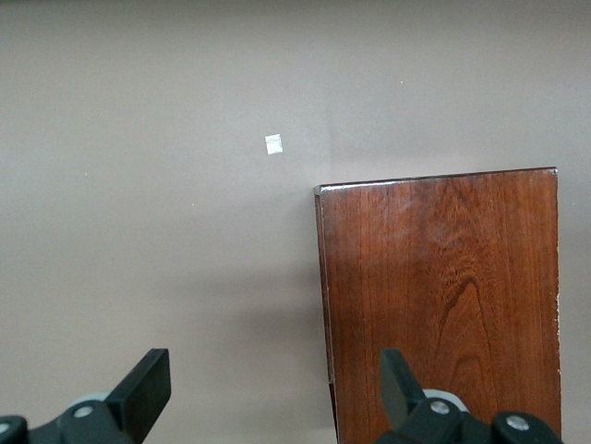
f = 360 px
Estimate depth: the spot at (565, 79).
Answer: 22.8 in
Camera-to-spot at (201, 134) range?
Answer: 22.9 in
Report the point-to-point distance between the spot at (565, 79) and the spot at (79, 214).
Answer: 32.6 in
Along the viewing direction, how far away is the spot at (309, 323)?
Answer: 23.9 in
